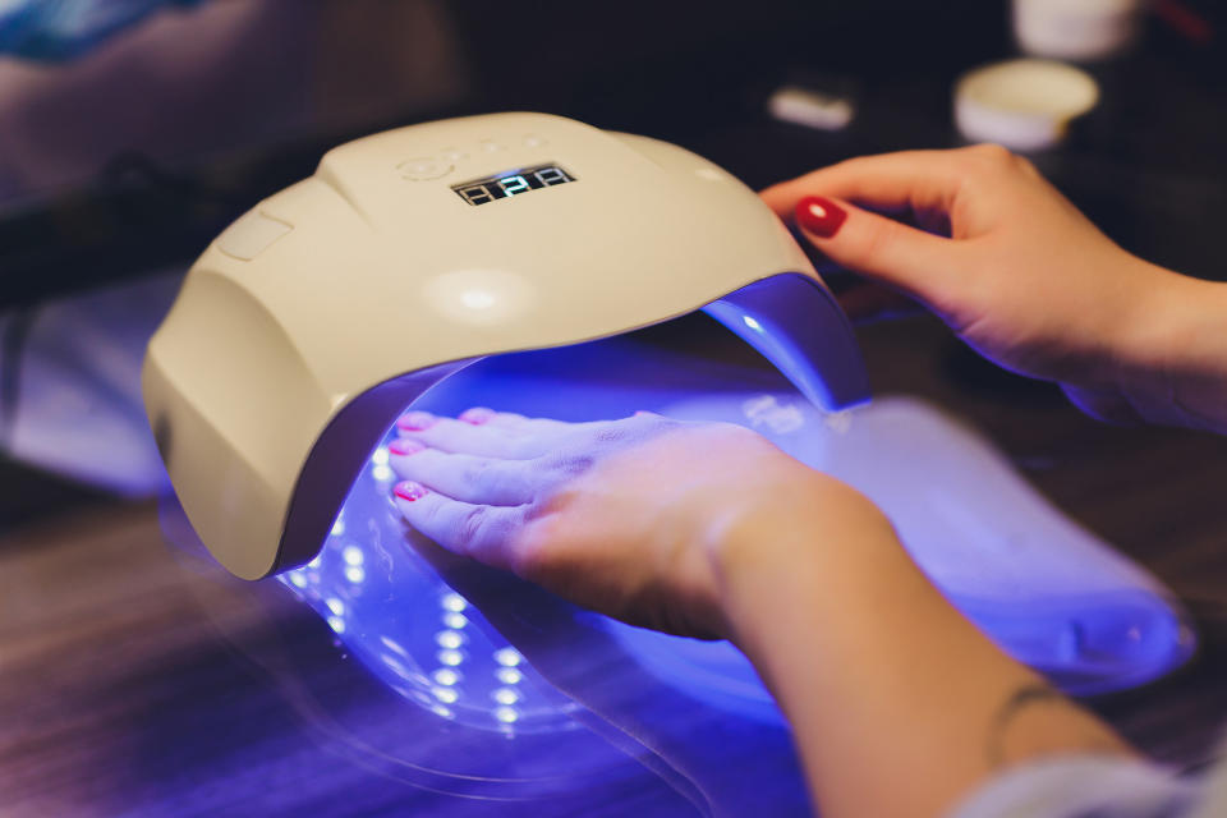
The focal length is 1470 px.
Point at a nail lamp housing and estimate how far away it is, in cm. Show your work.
Position in the image: (450, 302)
Endpoints: (148, 399), (762, 205)
Size in pixels = √((762 − 148)² + (399 − 205)²) = 644 px
True size ≈ 20.5 cm
Distance = focal length × true size ÷ size in pixels = 1470 × 20.5 ÷ 644 = 46.8 cm
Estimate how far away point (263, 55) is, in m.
0.656
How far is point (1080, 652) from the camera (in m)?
0.486
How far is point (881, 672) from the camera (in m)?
0.380
